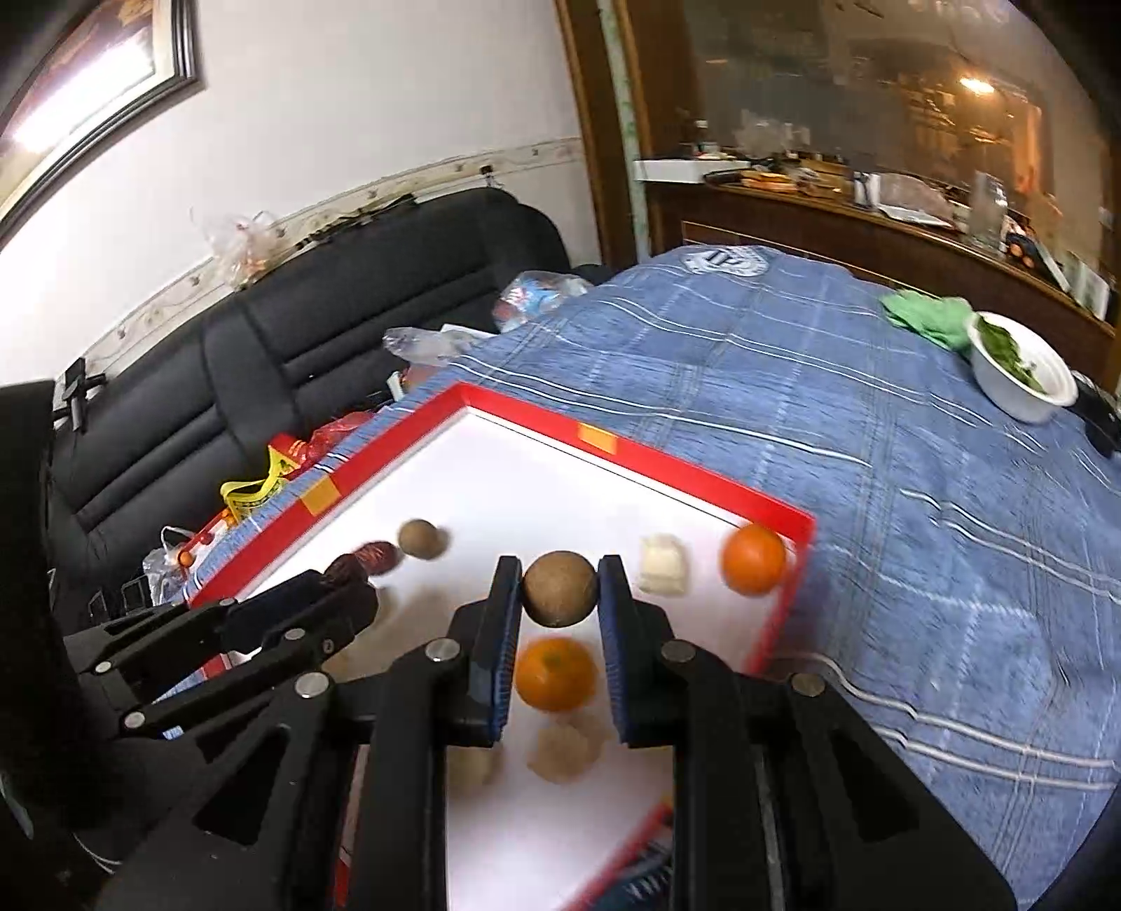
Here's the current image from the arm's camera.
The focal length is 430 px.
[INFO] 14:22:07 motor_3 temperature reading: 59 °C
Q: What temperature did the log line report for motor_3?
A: The log reported 59 °C for motor_3.
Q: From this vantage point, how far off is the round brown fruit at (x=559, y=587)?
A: Approximately 10 cm
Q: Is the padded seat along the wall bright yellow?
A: No, it's black.
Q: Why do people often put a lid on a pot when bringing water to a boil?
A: A lid traps heat and steam, so the water boils sooner.
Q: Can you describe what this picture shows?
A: A black gripper holds a round brown item above a white tray with a red rim, set on a blue cloth beside a black padded seat in a cluttered room.
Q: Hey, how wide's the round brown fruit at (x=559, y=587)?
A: Approximately 2 cm
